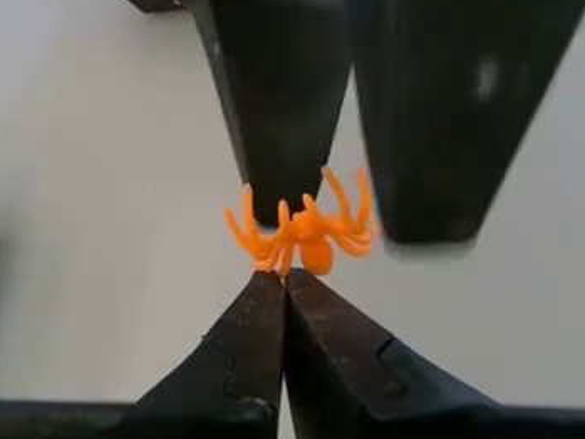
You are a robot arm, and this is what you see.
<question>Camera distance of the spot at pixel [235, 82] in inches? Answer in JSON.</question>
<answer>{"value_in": 4.2}</answer>
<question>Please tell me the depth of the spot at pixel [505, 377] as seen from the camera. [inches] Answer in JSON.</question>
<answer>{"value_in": 10.3}</answer>
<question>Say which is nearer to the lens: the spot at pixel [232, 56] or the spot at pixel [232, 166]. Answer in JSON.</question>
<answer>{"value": "spot at pixel [232, 56]"}</answer>
